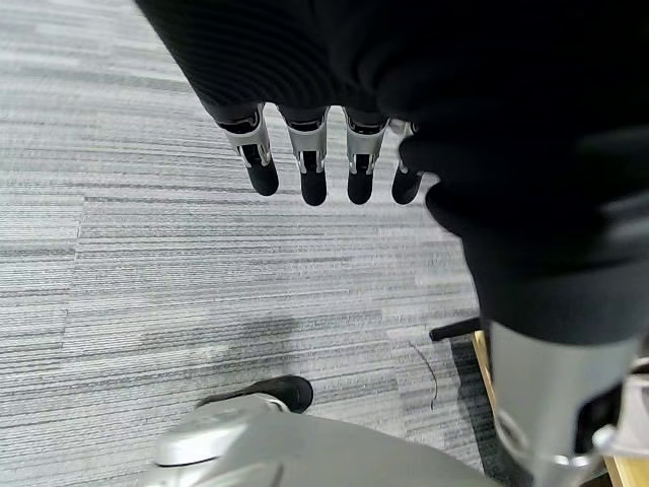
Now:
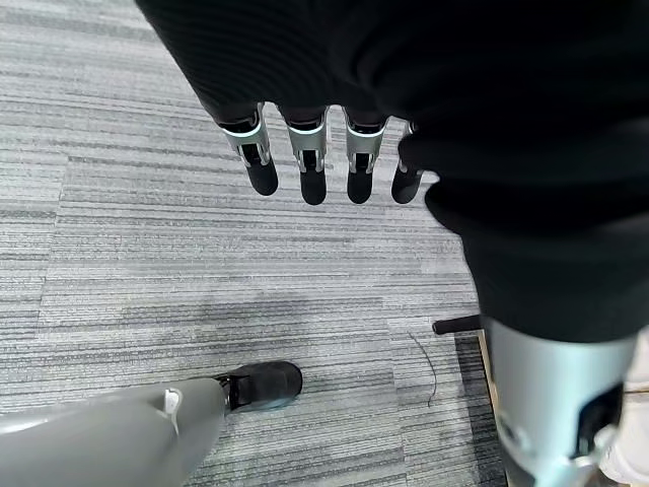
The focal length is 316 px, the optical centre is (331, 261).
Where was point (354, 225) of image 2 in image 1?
[351, 245]
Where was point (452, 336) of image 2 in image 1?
[448, 341]
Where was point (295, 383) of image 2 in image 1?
[306, 395]
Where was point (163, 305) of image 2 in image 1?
[179, 330]
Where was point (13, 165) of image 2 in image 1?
[33, 207]
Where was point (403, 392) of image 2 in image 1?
[406, 397]
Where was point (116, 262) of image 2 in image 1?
[133, 292]
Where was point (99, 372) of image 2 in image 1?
[122, 397]
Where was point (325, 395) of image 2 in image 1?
[334, 404]
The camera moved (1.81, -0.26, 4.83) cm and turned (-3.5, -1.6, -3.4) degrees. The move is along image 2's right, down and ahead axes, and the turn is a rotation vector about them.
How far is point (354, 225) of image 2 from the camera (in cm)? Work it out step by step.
Match in image 1: (351, 245)
Lens distortion: small
With the camera's turn undone = (351, 245) rotated by (3.5, 1.6, 3.4) degrees = (361, 227)
Shift in x = 361 - 354 = 7 px, too small to triangulate
Depth ≈ 61.6 cm
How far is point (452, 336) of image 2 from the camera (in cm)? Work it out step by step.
Match in image 1: (448, 341)
Lens distortion: small
With the camera's turn undone = (448, 341) rotated by (3.5, 1.6, 3.4) degrees = (452, 328)
Shift in y = 328 - 336 = -8 px, too small to triangulate
Depth ≈ 60.1 cm
